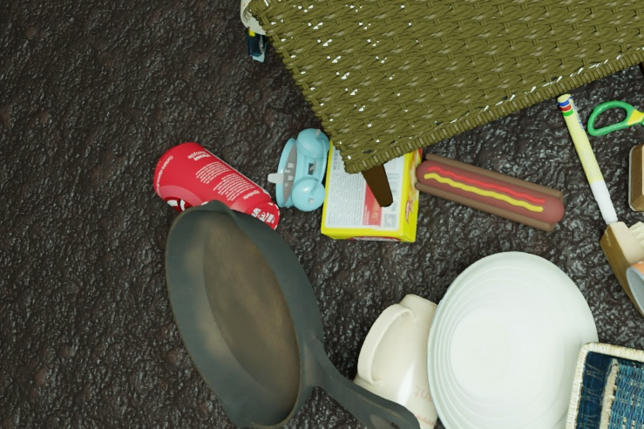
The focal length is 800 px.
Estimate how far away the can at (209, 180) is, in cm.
88.7
